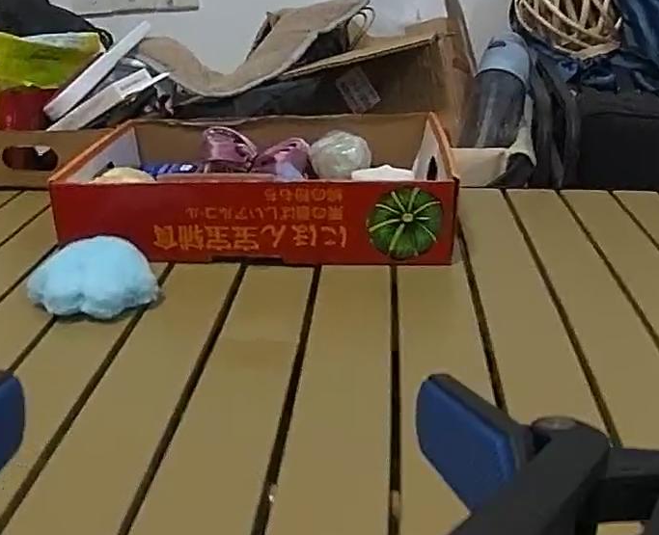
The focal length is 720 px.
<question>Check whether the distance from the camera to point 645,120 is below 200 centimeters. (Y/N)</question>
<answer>Y</answer>
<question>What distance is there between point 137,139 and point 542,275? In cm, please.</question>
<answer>44.1</answer>
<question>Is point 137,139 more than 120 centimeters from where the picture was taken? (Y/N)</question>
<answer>N</answer>
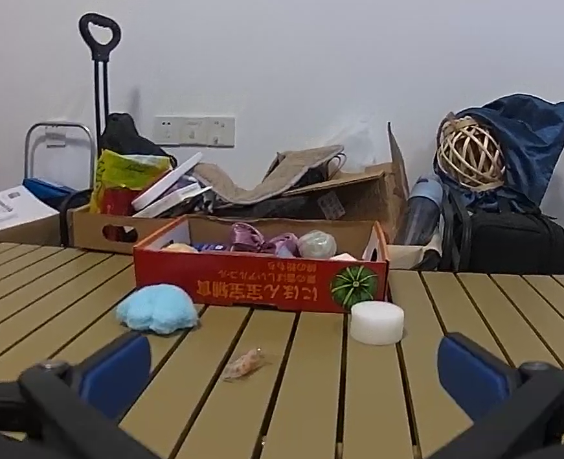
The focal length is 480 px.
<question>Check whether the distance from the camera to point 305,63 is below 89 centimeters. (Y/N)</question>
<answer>N</answer>
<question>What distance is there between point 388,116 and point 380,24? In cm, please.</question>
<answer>25.6</answer>
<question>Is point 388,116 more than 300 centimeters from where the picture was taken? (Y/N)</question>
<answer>N</answer>
